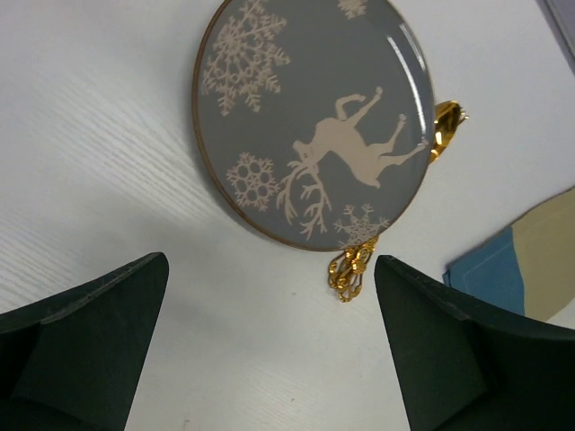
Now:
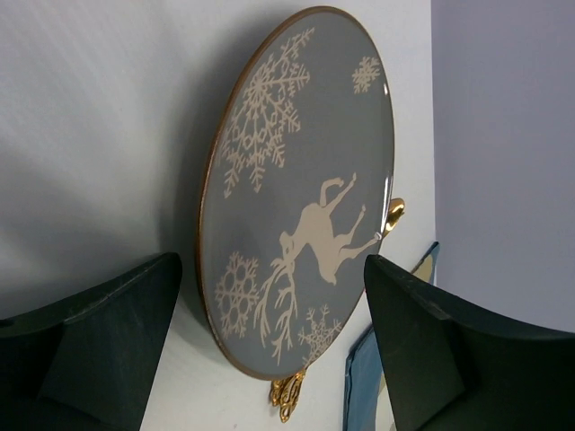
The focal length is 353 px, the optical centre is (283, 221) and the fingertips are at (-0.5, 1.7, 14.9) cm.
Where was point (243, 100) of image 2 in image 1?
[216, 51]
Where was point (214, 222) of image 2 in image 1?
[215, 131]
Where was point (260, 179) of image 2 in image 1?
[257, 102]
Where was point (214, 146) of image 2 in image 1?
[195, 83]
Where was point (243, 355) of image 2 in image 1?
[264, 223]
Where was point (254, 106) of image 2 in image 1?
[232, 53]
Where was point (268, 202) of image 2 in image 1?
[272, 118]
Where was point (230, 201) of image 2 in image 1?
[229, 118]
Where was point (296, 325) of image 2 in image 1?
[330, 216]
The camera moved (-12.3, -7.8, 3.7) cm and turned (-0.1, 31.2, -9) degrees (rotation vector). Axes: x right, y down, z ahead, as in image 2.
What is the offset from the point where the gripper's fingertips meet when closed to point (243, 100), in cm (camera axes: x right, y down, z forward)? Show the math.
Match in image 1: (216, 51)
Lens distortion: small
With the camera's turn undone = (216, 51) rotated by (0.1, -31.2, 9) degrees = (9, -28)
Parallax in x = 9 - 243 = -234 px
Pixels from centre = 9 - 283 = -274 px
Depth = (focal length × move right - pixels from centre × move ahead) / parallax = (353 × (-12.3) - (-274) × 3.7) / (-234) = (-4341.9 - (-1013.8)) / (-234) = -3328.1 / (-234) = 14.2 cm
Right of the camera = (x - centre x) × depth / focal length = (243 - 283) × 14.2 / 353 = -1.6 cm
Down from the camera = (y - centre y) × depth / focal length = (100 - 221) × 14.2 / 353 = -4.9 cm
From the fingertips = (right, down, depth) - fingertips = (-1.6, -4.9, 14.2) - (-0.5, 1.7, 14.9) = (-1.1, -6.6, -0.7) cm
Between the fingers? no
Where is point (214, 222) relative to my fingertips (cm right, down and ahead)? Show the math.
Match in image 1: (215, 131)
Lens distortion: small
With the camera's turn undone = (215, 131) rotated by (0.1, -31.2, 9) degrees = (-12, 72)
Parallax in x = -12 - 214 = -226 px
Pixels from centre = -12 - 283 = -295 px
Depth = (focal length × move right - pixels from centre × move ahead) / parallax = (353 × (-12.3) - (-295) × 3.7) / (-226) = (-4341.9 - (-1091.5)) / (-226) = -3250.4 / (-226) = 14.4 cm
Right of the camera = (x - centre x) × depth / focal length = (214 - 283) × 14.4 / 353 = -2.8 cm
Down from the camera = (y - centre y) × depth / focal length = (222 - 221) × 14.4 / 353 = 0.0 cm
From the fingertips = (right, down, depth) - fingertips = (-2.8, 0.0, 14.4) - (-0.5, 1.7, 14.9) = (-2.3, -1.7, -0.5) cm
Between the fingers? maybe
